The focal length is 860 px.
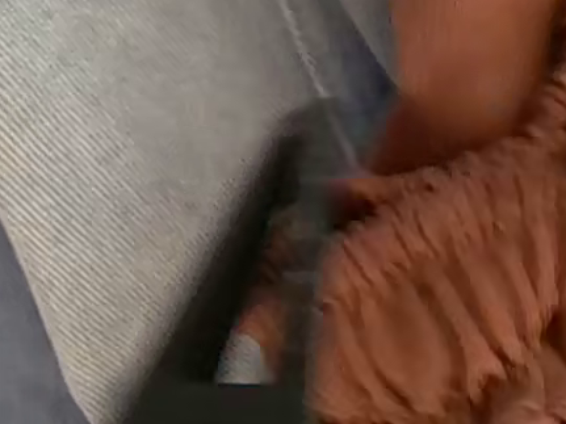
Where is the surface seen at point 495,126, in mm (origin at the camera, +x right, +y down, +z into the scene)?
(36, -14, 140)

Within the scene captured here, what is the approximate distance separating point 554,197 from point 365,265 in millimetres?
32

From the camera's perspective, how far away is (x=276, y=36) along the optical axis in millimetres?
187

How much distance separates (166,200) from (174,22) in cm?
3.8

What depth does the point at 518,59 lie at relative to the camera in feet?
0.45

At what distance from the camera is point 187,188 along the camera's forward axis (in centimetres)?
18.9

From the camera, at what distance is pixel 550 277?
132mm

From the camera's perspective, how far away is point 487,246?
5.27 inches

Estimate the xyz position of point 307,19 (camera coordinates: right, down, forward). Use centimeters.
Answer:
(0.6, -4.2, 18.4)

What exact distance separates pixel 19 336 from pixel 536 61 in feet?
0.40

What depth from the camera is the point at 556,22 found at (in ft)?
0.46

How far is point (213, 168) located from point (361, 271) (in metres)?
0.07

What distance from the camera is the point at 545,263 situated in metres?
0.13

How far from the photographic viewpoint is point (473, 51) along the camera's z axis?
136 millimetres

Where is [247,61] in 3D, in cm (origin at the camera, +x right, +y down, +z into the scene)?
(-0.7, -3.3, 18.8)

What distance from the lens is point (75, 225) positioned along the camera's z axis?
0.18 m

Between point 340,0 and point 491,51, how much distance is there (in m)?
0.05

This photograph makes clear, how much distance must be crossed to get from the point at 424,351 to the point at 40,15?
9.5 cm
